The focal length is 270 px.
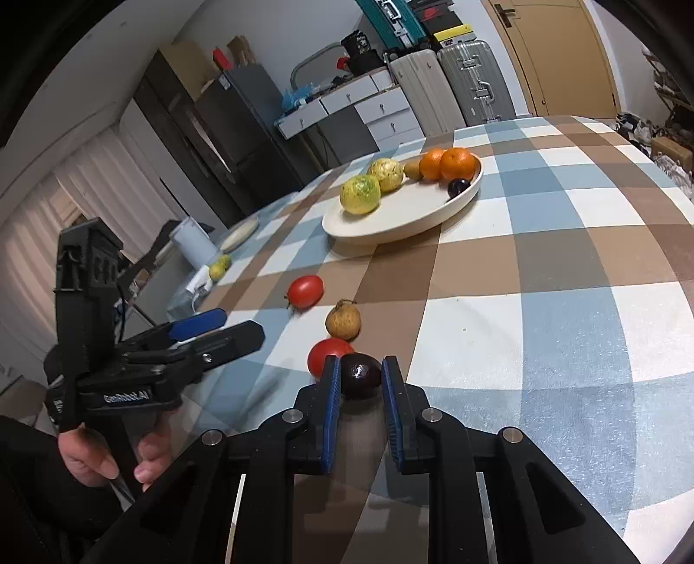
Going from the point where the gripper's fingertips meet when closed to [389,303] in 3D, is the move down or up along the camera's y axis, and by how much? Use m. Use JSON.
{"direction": "up", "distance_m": 0.034}

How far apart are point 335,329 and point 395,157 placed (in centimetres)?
42.6

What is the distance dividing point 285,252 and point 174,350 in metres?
0.28

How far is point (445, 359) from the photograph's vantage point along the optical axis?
14.5 cm

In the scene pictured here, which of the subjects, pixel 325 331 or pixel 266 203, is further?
pixel 266 203

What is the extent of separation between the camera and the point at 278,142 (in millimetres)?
1821

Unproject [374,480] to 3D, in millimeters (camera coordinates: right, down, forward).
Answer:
(8, 93, 114)

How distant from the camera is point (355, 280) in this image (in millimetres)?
242

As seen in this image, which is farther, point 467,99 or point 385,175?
point 467,99

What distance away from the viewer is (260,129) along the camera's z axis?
170.7 centimetres

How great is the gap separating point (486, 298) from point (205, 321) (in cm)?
23.5

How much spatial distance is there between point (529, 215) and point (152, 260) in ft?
6.70

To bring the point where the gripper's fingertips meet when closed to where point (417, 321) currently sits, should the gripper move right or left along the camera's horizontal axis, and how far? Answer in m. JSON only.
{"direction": "right", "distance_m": 0.038}

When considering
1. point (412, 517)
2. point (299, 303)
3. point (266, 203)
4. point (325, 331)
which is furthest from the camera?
point (266, 203)

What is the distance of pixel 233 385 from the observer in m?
0.22

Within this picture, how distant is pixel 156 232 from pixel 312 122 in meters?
2.55

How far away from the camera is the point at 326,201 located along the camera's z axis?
0.46 m

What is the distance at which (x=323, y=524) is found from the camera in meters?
0.10

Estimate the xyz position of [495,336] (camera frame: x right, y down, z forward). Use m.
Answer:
(0.078, 0.021, 0.138)

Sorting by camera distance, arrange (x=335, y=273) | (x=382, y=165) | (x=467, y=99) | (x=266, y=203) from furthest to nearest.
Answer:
(x=266, y=203) > (x=467, y=99) > (x=382, y=165) > (x=335, y=273)

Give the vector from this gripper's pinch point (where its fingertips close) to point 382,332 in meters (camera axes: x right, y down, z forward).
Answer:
(0.015, -0.014, 0.054)

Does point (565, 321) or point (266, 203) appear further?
point (266, 203)

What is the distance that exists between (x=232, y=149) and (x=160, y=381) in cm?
254.5

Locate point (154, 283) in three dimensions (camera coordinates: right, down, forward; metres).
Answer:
(-1.018, -0.083, 1.031)

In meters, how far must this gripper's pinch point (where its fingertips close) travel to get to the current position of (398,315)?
0.07

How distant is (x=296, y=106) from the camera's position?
5.316 ft

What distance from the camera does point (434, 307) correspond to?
0.18 m
